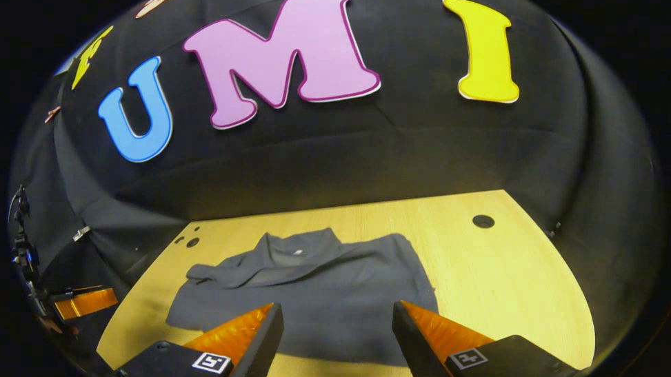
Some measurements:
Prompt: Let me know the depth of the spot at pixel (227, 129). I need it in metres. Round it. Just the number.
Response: 0.43

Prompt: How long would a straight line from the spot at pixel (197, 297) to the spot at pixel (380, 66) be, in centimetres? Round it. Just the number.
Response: 64

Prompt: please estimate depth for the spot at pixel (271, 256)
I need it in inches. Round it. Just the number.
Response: 19

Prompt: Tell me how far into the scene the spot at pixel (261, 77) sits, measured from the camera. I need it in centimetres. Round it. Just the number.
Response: 36

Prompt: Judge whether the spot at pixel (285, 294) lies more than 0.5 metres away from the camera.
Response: No

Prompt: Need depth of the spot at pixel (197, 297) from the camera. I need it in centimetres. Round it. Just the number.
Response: 35

